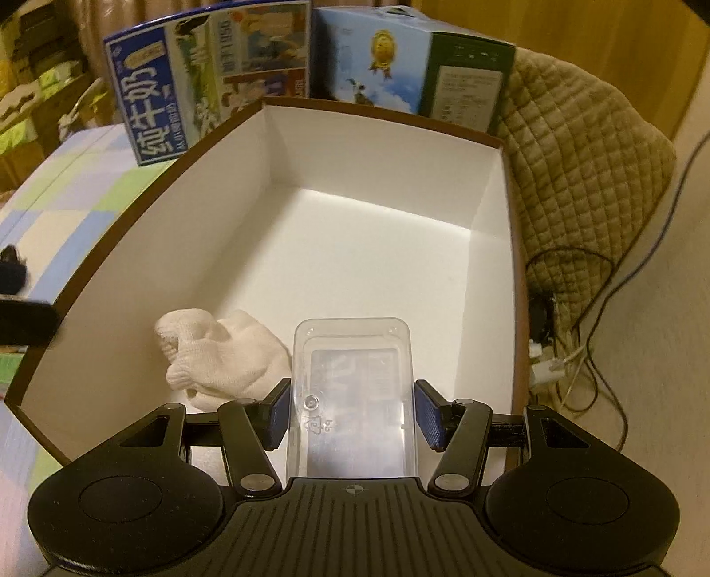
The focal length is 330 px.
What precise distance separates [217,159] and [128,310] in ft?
0.487

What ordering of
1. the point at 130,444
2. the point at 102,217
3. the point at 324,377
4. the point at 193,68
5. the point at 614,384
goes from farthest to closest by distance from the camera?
the point at 614,384
the point at 102,217
the point at 193,68
the point at 324,377
the point at 130,444

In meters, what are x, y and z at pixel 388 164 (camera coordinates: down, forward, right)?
(-0.145, 0.315, 0.036)

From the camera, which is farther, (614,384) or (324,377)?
(614,384)

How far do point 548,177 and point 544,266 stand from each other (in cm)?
19.6

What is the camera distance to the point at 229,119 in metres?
0.254

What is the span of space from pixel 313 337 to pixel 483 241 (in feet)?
0.659

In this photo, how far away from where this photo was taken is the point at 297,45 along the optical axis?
0.322 meters

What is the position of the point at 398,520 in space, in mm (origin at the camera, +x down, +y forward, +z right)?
(36, 48, 8)

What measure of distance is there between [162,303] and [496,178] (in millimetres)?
303

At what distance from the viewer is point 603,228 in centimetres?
46.4

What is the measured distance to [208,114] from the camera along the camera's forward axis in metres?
0.376

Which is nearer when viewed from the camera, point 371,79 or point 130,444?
point 130,444

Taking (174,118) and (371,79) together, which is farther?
(174,118)

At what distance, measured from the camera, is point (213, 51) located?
301 mm

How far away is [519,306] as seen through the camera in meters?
0.160

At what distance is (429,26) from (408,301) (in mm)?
271

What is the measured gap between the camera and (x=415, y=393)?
0.412 feet

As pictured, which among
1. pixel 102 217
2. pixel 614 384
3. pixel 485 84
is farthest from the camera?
pixel 614 384

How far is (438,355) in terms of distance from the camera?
0.264 metres

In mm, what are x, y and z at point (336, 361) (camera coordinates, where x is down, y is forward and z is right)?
(22, 135, -7)

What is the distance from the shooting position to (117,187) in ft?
1.250
